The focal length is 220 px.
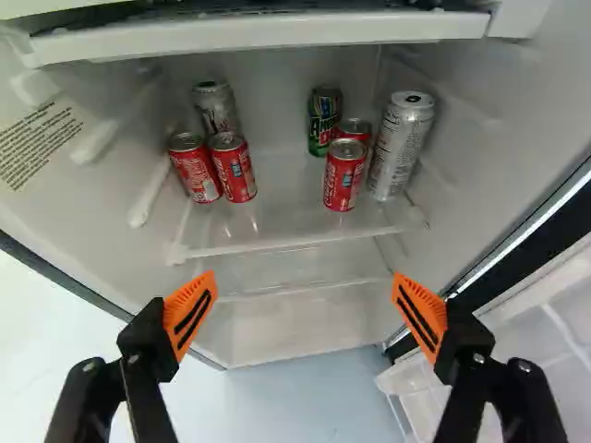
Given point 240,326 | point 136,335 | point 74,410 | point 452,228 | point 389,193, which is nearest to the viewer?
point 74,410

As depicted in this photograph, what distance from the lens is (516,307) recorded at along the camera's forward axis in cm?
16.8

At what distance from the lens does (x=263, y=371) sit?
54.0cm

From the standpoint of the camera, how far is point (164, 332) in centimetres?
11.4

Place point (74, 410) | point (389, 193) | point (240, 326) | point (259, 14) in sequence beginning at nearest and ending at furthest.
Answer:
point (74, 410) < point (259, 14) < point (389, 193) < point (240, 326)

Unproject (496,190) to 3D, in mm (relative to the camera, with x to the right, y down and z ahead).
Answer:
(204, -45, 232)

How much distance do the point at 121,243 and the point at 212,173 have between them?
0.170m

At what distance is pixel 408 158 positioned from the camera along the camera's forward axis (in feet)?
1.038

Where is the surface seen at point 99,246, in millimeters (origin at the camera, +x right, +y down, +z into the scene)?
(-191, 13, 201)

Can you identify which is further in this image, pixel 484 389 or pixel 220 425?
pixel 220 425

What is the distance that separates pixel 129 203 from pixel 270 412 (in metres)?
0.513

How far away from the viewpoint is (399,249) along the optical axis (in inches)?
17.66

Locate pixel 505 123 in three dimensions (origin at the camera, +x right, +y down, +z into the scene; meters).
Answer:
(0.195, -0.107, 0.209)

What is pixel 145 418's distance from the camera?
81 millimetres

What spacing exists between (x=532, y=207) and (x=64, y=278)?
43.0 centimetres

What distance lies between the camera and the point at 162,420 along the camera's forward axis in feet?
0.264

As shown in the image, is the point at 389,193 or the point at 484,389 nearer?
the point at 484,389

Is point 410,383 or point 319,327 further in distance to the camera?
point 319,327

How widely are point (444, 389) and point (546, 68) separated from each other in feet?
1.210

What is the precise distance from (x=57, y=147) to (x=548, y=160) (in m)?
0.405

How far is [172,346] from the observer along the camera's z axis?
119 mm

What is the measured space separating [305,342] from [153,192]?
48.8 centimetres

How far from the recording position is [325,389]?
522 mm
